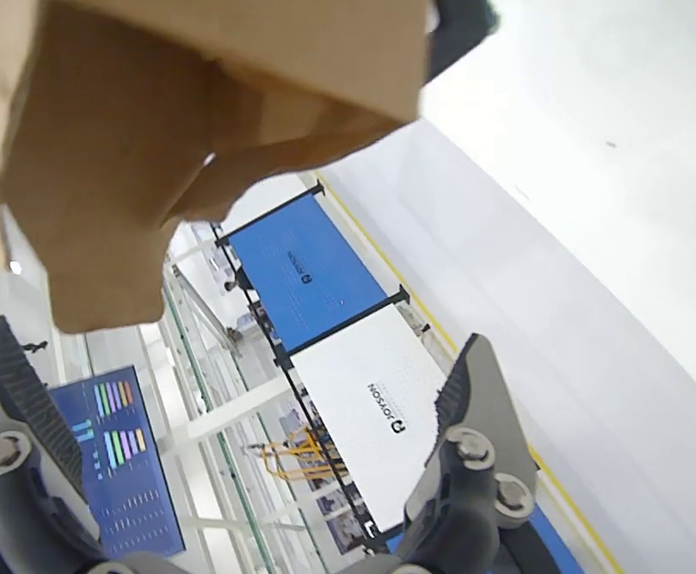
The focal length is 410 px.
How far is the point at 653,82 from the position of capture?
375 millimetres

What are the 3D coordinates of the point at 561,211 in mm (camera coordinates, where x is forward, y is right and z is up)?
(534, 241, 86)

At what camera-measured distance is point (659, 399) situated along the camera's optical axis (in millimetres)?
1539

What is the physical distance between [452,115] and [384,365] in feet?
8.517

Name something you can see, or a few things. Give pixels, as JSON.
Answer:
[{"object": "carton", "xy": [205, 15]}]

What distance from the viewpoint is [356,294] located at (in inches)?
133.25

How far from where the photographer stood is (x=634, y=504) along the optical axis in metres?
1.909

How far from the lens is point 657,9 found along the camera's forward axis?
34.3 cm

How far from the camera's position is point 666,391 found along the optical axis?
4.935ft

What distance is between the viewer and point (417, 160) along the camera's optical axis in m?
2.283

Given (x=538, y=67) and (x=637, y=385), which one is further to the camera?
(x=637, y=385)

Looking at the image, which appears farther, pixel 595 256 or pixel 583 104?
pixel 595 256

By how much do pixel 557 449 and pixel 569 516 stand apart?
0.459 metres

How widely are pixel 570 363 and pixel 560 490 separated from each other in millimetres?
1076

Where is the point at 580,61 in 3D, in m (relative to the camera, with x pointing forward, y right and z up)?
(0.423, 0.207, 0.202)

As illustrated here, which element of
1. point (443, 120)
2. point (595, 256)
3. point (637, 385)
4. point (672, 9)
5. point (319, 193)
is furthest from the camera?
point (319, 193)

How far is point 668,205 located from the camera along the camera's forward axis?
1.364 feet

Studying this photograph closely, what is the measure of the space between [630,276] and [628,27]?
24.0 centimetres
